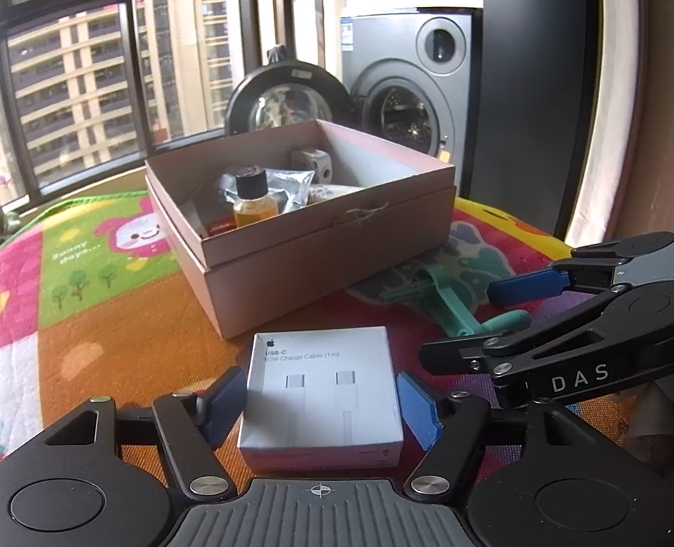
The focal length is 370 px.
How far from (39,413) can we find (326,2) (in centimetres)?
164.9

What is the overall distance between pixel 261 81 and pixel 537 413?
1.394m

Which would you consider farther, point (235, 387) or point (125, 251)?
point (125, 251)

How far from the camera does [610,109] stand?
64.4 cm

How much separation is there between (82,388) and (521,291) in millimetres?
274

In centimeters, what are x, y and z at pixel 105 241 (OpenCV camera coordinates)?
(-22.3, -3.3, 31.2)

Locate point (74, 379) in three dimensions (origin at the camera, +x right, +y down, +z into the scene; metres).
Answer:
(-0.159, 0.063, 0.180)

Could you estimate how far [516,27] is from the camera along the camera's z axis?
29.06 inches

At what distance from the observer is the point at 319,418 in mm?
136

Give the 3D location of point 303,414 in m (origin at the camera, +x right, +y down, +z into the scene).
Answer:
(-0.013, 0.054, 0.138)

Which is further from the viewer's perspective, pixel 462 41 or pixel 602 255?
pixel 462 41

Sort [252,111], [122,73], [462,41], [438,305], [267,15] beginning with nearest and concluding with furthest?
[438,305] < [462,41] < [252,111] < [122,73] < [267,15]

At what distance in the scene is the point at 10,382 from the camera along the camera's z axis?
0.556ft

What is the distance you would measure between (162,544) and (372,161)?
1.108 feet

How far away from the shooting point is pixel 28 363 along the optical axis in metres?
0.185

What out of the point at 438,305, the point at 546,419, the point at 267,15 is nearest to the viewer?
the point at 546,419

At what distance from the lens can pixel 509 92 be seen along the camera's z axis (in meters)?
0.853

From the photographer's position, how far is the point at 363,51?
46.29 inches

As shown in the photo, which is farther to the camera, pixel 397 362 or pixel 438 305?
pixel 438 305

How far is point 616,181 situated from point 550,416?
0.928 metres

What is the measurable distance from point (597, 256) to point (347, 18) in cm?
134.4

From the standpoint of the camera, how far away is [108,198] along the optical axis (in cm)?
39.0

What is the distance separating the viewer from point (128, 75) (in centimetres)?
146.1
